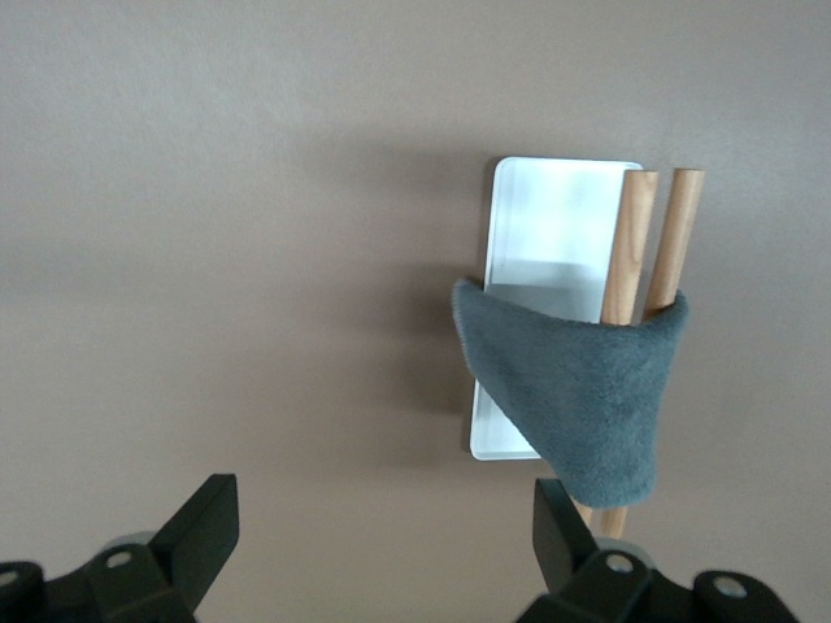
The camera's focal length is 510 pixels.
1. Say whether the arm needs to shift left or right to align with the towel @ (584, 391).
Right, judging by the image.
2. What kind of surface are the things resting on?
A plain, smooth greyish-beige surface
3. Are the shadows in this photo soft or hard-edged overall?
Mostly soft and blurred
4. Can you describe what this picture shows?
A blue-grey cloth lies draped over two wooden rods and part of a white rectangular tray, with the black fingers of a gripper at the bottom of the view.
